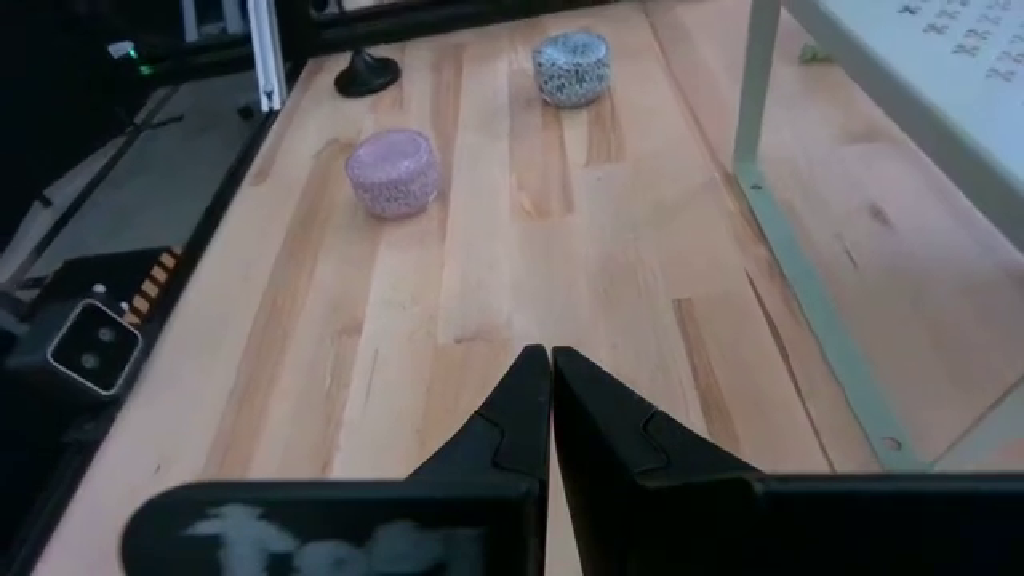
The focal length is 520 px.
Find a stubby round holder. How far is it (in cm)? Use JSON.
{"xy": [570, 55], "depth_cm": 40.7}
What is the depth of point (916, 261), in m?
0.27
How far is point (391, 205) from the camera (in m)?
0.35
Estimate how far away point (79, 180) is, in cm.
228.5
